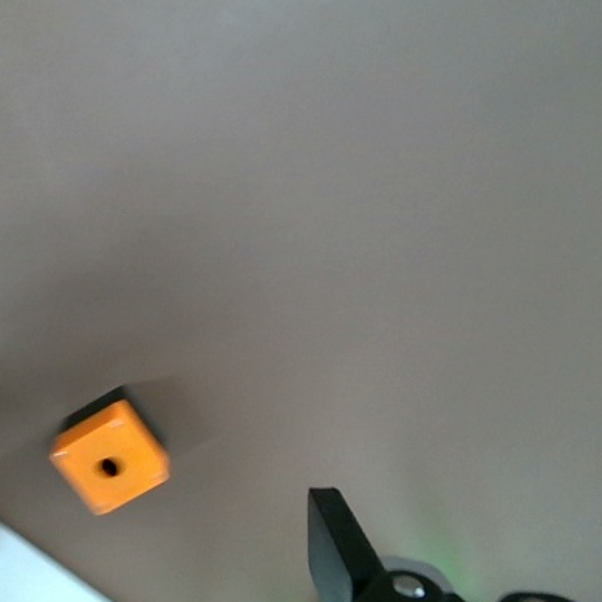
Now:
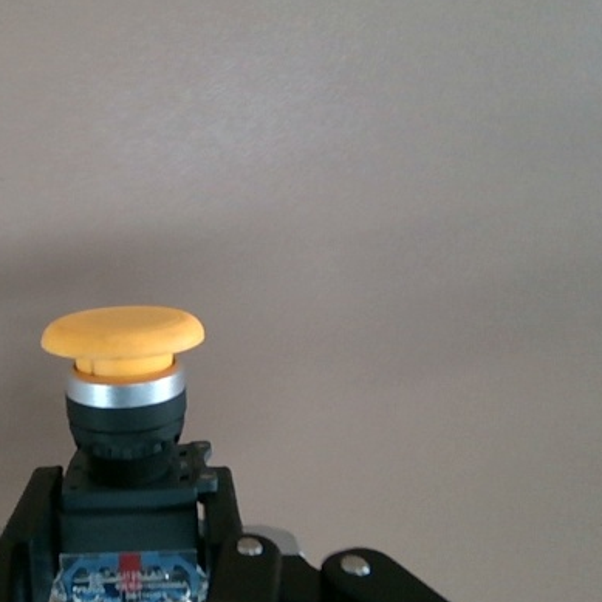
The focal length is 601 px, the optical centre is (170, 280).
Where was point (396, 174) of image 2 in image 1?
out of view
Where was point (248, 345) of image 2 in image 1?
[331, 88]
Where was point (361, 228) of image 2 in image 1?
out of view
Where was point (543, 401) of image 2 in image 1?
[525, 85]
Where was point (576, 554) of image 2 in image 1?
[562, 182]
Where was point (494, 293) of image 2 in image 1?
[481, 20]
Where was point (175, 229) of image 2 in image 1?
[276, 25]
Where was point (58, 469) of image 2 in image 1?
on the gripper
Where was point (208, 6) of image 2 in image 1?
out of view
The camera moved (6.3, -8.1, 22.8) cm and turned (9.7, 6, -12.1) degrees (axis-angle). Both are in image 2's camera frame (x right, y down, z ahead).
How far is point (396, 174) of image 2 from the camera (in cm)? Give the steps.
In image 1: out of view, so can't triangulate
Estimated depth ≈ 29.5 cm
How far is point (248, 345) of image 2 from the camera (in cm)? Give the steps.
In image 1: (331, 88)
Lens distortion: small
Corrected for the turn = (331, 88) rotated by (-9.7, -6, 12.1) degrees = (285, 227)
Disparity in y = 227 - 345 = -118 px
Pixels from centre = 227 - 280 = -53 px
Depth = (focal length * move down - pixels from centre * move ahead) / disparity = (601 * (-8.1) - (-53) * 22.8) / (-118) = (-4868.1 - (-1208.4)) / (-118) = -3659.7 / (-118) = 31.0 cm
